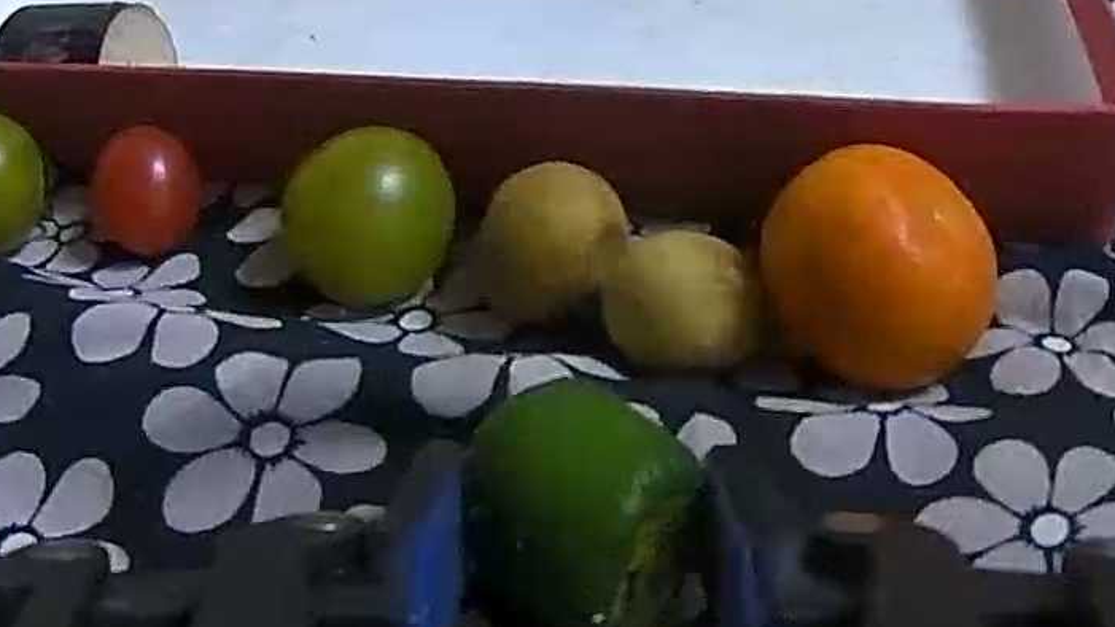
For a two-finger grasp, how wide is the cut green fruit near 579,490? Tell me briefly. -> 1.1 in wide.
